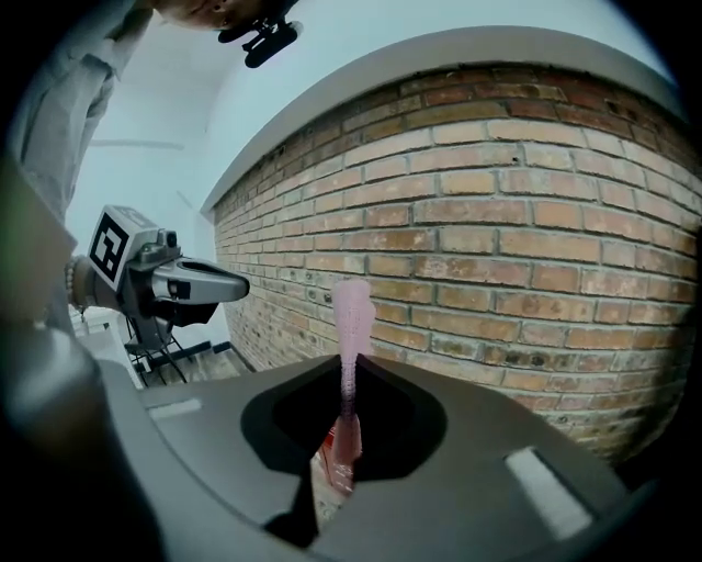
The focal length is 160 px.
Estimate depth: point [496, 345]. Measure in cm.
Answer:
26.7 centimeters.
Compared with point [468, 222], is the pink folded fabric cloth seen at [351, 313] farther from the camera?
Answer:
No.
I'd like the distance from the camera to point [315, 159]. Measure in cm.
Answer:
47.7 centimeters.
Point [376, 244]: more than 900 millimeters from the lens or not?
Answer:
No.
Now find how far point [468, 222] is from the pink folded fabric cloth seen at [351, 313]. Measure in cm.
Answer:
31.8 centimeters.
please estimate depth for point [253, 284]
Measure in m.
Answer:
0.856 meters.
